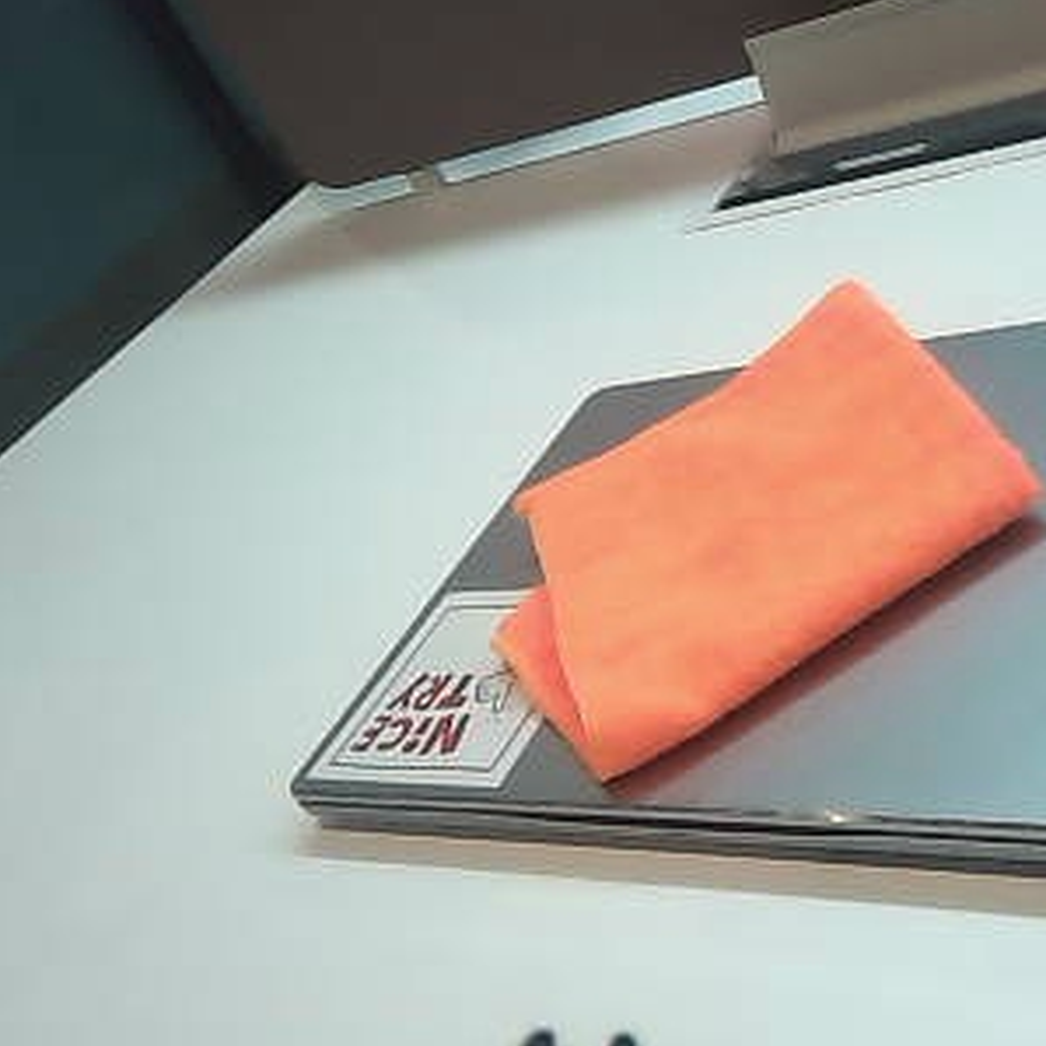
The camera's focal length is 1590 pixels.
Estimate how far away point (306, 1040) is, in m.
0.466
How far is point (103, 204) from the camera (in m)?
3.557
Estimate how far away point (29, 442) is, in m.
1.071
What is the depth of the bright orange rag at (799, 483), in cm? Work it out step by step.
Real span ≈ 17.1 cm
Endpoints: (519, 673), (954, 379)
Apparent span = √((954 − 519)² + (673 − 379)²) = 525 px
Depth = focal length × real span / apparent span = 1590 × 17.1 / 525 = 51.8 cm
